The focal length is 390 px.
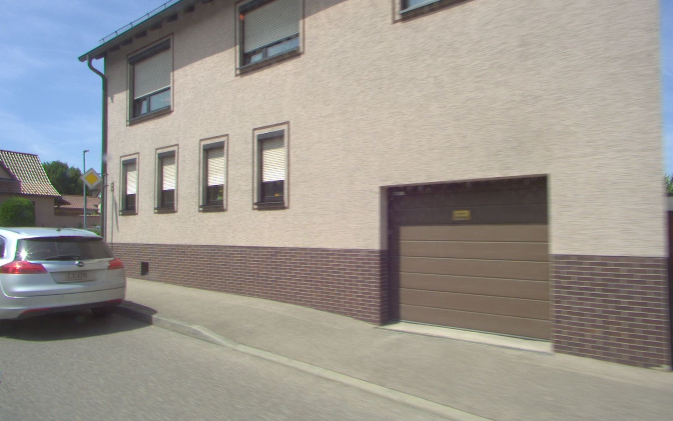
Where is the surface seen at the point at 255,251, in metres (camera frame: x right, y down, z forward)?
(-1.61, 0.80, 7.87)

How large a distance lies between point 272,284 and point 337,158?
2690 mm

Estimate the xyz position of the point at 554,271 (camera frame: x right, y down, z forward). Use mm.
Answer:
(2710, 731, 4792)

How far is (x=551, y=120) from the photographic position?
193 inches

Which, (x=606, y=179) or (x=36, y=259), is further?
(x=36, y=259)

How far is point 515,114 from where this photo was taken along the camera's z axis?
5.14 metres

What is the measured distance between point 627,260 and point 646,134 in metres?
1.39

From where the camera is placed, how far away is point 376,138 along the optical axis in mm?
6369

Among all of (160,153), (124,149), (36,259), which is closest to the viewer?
(36,259)

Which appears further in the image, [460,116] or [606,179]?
[460,116]

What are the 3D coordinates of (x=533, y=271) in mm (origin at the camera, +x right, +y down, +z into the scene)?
(2680, 798, 5243)

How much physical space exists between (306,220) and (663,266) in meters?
5.11

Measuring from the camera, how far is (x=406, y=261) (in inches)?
250

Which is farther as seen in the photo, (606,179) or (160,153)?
(160,153)

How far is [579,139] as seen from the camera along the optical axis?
15.4 feet

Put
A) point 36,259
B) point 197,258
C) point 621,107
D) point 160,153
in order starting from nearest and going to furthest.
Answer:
point 621,107, point 36,259, point 197,258, point 160,153

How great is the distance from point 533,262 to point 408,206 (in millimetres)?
2018

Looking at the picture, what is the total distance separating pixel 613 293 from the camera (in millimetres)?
4399

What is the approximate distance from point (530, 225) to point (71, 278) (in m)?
6.47

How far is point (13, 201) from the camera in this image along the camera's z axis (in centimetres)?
2743

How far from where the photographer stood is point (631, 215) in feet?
14.3

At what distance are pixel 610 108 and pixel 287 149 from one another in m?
5.15

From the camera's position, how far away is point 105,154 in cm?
1163
